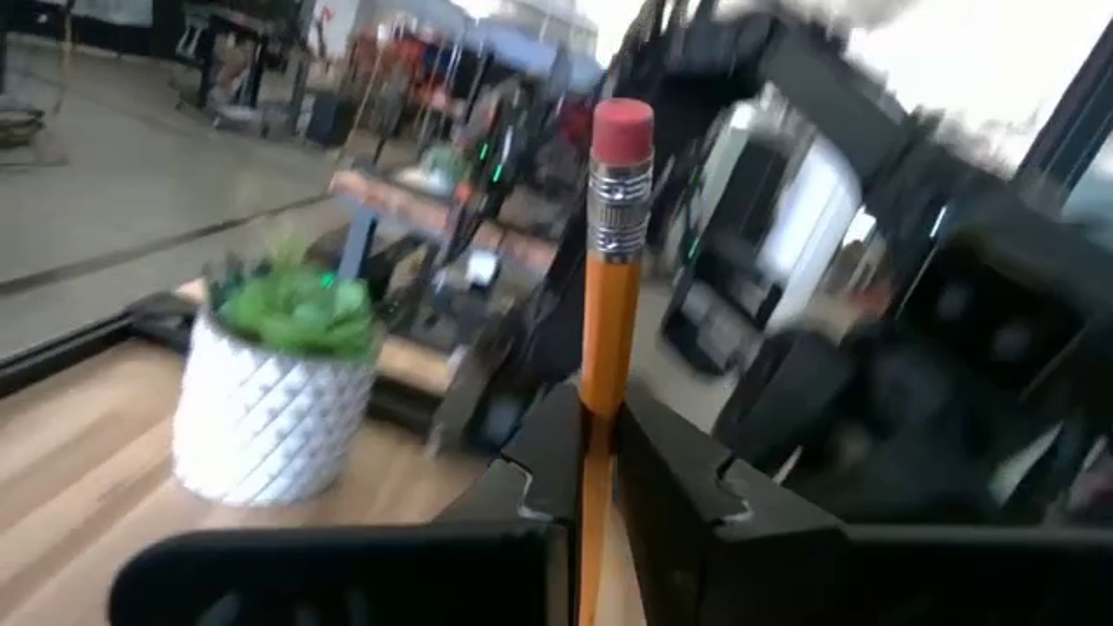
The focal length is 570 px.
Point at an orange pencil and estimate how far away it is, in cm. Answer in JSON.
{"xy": [623, 115], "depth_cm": 7.6}
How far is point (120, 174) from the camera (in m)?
3.26
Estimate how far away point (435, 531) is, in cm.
3.6
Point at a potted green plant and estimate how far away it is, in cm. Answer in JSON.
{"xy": [287, 332], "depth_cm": 37.6}
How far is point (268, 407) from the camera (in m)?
0.39
